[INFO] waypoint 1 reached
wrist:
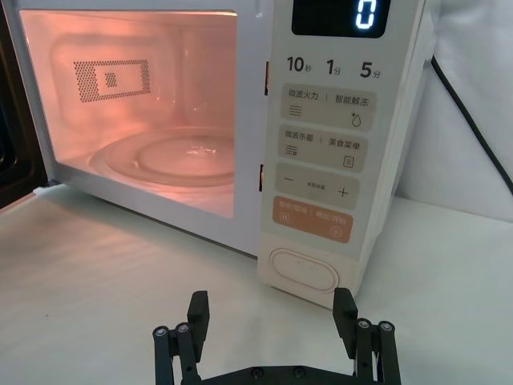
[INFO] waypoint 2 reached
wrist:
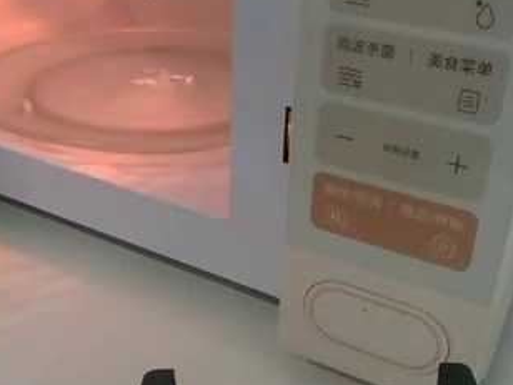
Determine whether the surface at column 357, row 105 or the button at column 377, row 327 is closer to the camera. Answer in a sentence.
Measured from the camera, the closer of the surface at column 357, row 105 and the button at column 377, row 327 is the surface at column 357, row 105.
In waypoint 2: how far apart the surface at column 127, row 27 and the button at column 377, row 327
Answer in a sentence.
Going straight from the surface at column 127, row 27 to the button at column 377, row 327 covers 0.460 m.
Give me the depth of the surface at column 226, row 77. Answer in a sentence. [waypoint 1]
From the lens, the surface at column 226, row 77 is about 0.568 m away.
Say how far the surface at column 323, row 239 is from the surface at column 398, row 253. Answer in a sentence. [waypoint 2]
The distance from the surface at column 323, row 239 to the surface at column 398, row 253 is 0.029 m.
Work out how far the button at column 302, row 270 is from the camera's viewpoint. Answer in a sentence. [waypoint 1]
The estimated depth of the button at column 302, row 270 from the camera is 0.249 m.
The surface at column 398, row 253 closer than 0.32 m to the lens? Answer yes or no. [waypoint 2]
yes
